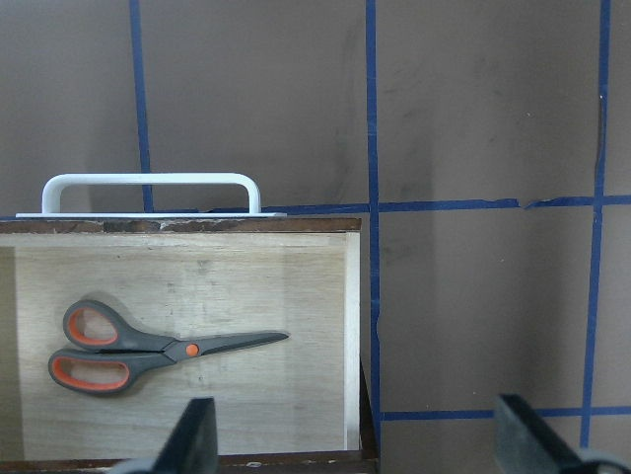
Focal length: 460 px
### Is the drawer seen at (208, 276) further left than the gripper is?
yes

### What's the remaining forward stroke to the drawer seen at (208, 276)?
23.1cm more.

